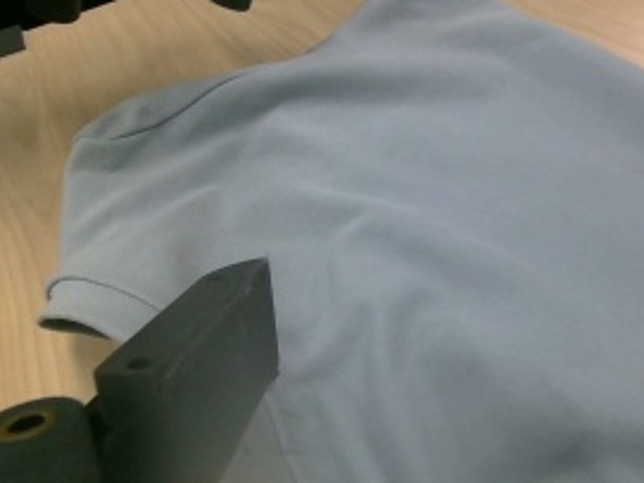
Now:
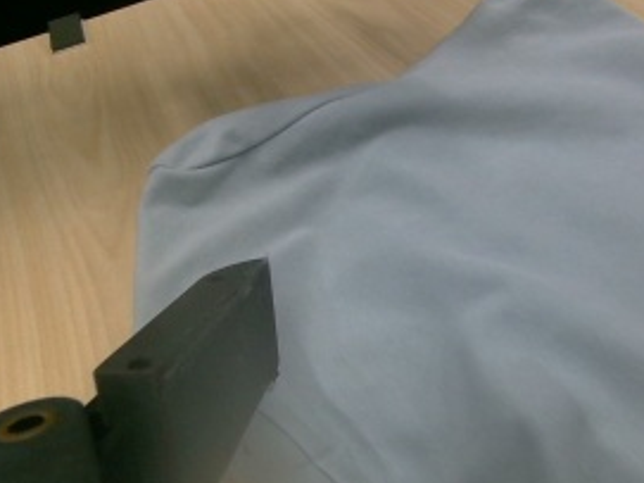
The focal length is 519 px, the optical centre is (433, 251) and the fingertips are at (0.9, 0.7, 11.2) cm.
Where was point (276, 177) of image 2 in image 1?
[187, 144]
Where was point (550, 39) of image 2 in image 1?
[428, 22]
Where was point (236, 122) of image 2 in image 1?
[150, 99]
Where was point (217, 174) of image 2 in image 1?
[134, 144]
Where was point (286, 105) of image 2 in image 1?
[193, 84]
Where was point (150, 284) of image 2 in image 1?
[73, 232]
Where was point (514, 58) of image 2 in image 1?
[398, 38]
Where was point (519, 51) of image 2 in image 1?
[402, 33]
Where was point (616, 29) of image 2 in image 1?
[483, 13]
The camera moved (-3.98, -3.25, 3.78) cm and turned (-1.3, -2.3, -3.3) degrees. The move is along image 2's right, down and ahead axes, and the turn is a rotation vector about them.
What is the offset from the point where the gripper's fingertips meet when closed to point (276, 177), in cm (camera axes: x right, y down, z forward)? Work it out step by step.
Same point in image 1: (187, 144)
Lens distortion: small
Corrected for the turn = (187, 144) rotated by (1.3, 2.3, 3.3) degrees = (218, 120)
Parallax in x = 218 − 276 = -58 px
Pixels from centre = 218 − 433 = -215 px
Depth = (focal length × move right − pixels from centre × move ahead) / parallax = (519 × (-3.98) − (-215) × 3.78) / (-58) = (-2065.62 − (-812.7)) / (-58) = -1252.92 / (-58) = 21.6 cm
Right of the camera = (x − centre x) × depth / focal length = (276 − 433) × 21.6 / 519 = -6.5 cm
Down from the camera = (y − centre y) × depth / focal length = (177 − 251) × 21.6 / 519 = -3.1 cm
Offset = (right, down, depth) − fingertips = (-6.5, -3.1, 21.6) − (0.9, 0.7, 11.2) = (-7.4, -3.8, 10.4) cm
Between the fingers? no
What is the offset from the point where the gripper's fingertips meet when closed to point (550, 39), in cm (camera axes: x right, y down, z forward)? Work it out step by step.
Same point in image 1: (428, 22)
Lens distortion: small
Corrected for the turn = (428, 22) rotated by (1.3, 2.3, 3.3) degrees = (463, 8)
Parallax in x = 463 − 550 = -87 px
Pixels from centre = 463 − 433 = 30 px
Depth = (focal length × move right − pixels from centre × move ahead) / parallax = (519 × (-3.98) − 30 × 3.78) / (-87) = (-2065.62 − 113.4) / (-87) = -2179.02 / (-87) = 25.0 cm
Right of the camera = (x − centre x) × depth / focal length = (550 − 433) × 25.0 / 519 = 5.6 cm
Down from the camera = (y − centre y) × depth / focal length = (39 − 251) × 25.0 / 519 = -10.2 cm
Offset = (right, down, depth) − fingertips = (5.6, -10.2, 25.0) − (0.9, 0.7, 11.2) = (4.7, -10.9, 13.8) cm
Between the fingers? no
